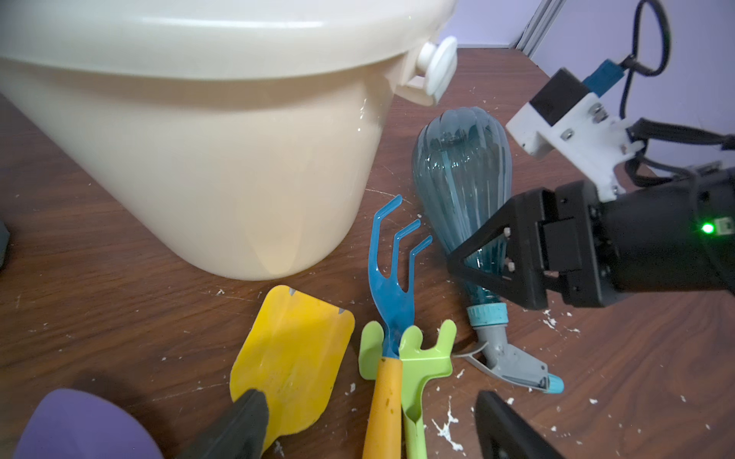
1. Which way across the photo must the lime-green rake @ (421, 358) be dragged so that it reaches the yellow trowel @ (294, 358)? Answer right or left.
Left.
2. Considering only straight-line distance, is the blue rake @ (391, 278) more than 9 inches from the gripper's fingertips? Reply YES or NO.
NO.
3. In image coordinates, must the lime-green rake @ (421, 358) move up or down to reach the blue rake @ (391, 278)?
Up.
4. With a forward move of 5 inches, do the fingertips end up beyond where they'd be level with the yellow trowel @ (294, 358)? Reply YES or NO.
YES.
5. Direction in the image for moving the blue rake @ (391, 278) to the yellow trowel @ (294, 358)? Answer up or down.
Down.
